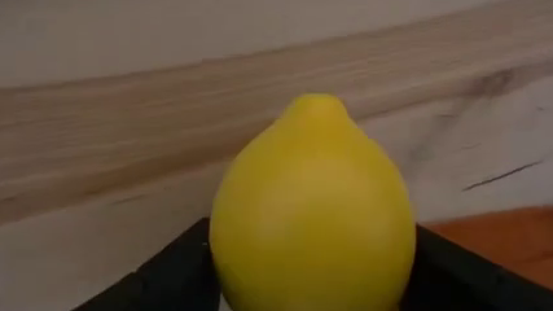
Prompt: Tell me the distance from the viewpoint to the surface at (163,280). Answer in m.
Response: Depth: 0.069 m.

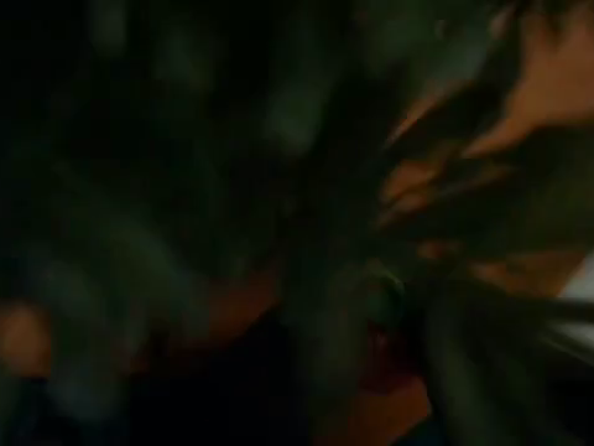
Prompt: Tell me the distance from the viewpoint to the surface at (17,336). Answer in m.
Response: Depth: 0.135 m.

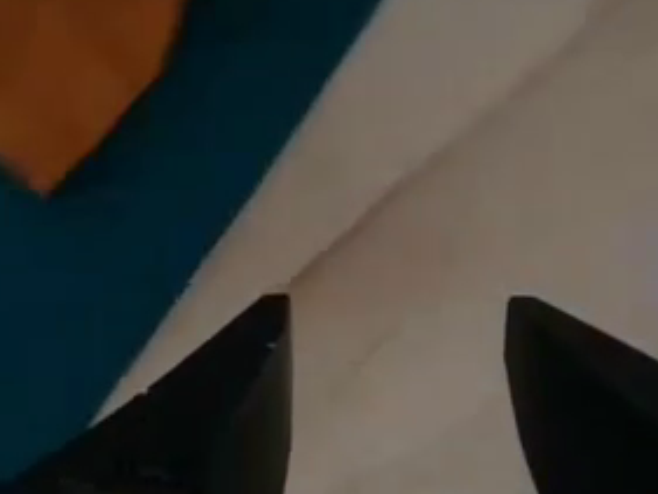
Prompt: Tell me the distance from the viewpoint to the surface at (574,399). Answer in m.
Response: Depth: 0.083 m.

